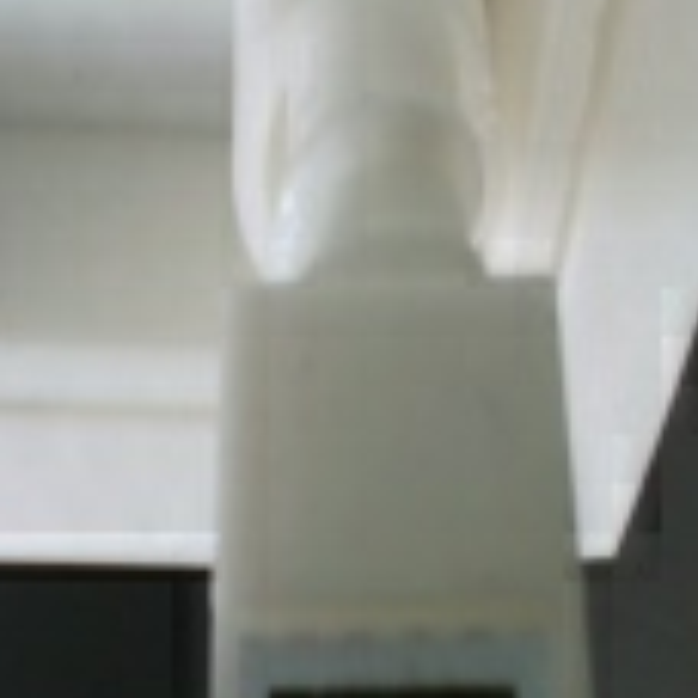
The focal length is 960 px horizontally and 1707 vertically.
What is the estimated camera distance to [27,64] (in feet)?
0.470

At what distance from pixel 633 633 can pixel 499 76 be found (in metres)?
0.112

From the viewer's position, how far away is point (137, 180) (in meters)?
0.147

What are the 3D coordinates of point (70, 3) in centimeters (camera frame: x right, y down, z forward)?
(-4.0, -2.8, 13.9)

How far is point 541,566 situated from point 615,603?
14.8 cm

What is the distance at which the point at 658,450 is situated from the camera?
0.632 ft

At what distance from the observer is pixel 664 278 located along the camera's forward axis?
13.5cm

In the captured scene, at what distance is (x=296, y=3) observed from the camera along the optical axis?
0.102m

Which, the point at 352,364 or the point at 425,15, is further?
the point at 425,15

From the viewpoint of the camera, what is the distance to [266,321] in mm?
80

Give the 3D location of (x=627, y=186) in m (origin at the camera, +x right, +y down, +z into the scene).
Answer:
(0.036, -0.012, 0.128)

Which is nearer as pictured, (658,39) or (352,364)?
(352,364)

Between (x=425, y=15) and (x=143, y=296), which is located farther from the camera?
(x=143, y=296)

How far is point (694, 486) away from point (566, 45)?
0.321 ft

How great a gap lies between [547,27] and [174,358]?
57 mm

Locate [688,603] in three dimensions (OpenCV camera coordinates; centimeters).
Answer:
(7.6, 3.2, 21.6)

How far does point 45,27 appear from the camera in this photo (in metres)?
0.141

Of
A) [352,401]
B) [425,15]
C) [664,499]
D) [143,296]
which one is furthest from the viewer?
[664,499]

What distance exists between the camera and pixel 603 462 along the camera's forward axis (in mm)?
152

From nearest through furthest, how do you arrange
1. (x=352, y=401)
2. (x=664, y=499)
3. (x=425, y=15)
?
(x=352, y=401)
(x=425, y=15)
(x=664, y=499)

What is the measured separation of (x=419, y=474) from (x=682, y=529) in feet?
0.471

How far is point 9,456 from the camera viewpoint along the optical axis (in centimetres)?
14.2

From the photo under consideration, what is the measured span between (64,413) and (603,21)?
79 mm
